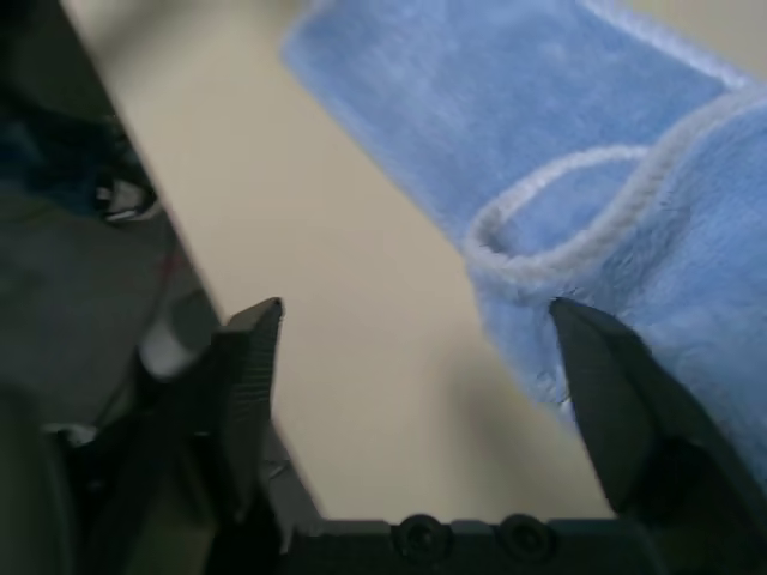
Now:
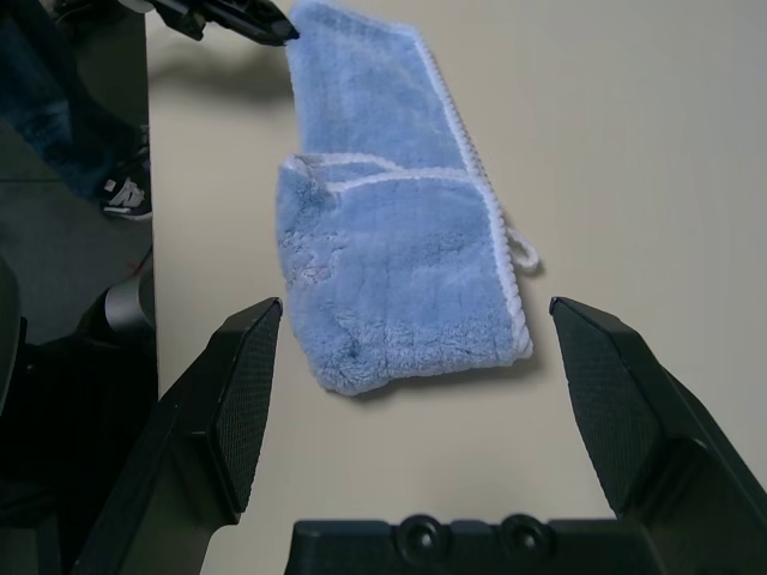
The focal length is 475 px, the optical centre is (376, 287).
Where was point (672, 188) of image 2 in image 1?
out of view
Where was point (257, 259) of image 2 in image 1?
[336, 236]
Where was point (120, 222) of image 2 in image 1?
[129, 226]
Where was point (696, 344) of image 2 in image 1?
out of view
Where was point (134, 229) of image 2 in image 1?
[148, 228]
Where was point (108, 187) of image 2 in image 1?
[101, 196]
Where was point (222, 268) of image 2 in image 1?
[297, 263]
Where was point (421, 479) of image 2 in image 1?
hidden
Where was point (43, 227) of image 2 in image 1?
[61, 257]
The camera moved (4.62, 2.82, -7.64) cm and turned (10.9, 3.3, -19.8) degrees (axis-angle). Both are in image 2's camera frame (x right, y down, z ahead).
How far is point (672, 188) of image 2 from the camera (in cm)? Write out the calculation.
In image 1: out of view, so can't triangulate
Depth: about 26.8 cm
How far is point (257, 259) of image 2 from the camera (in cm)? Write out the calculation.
In image 1: (336, 236)
Lens distortion: small
Corrected for the turn = (336, 236) rotated by (-10.9, -3.3, 19.8) degrees = (313, 310)
Shift in x = 313 - 257 = 56 px
Pixels from centre = 313 - 376 = -63 px
Depth = (focal length * move right - pixels from centre * move ahead) / shift = (475 * 4.62 - (-63) * (-7.64)) / 56 = (2194.5 - 481.32) / 56 = 1713.18 / 56 = 30.6 cm
